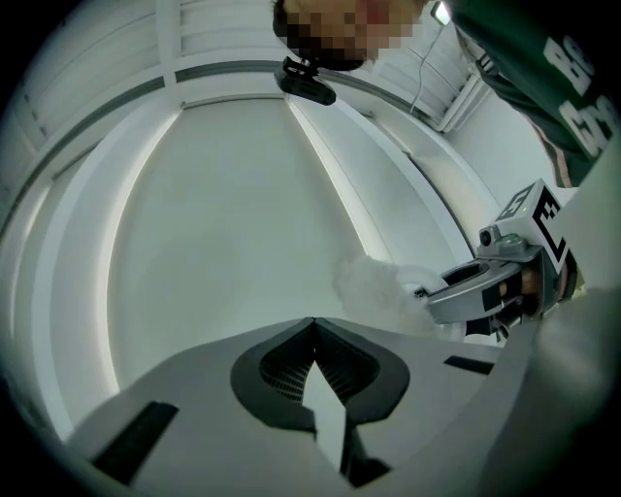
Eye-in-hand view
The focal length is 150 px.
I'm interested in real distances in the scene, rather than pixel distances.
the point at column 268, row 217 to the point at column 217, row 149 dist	40.1 centimetres.
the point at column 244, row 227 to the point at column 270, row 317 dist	22.6 centimetres.
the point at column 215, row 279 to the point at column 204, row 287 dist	3.4 centimetres.
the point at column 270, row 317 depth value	28.4 centimetres.
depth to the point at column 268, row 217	37.4 centimetres.
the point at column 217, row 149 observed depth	45.1 centimetres.
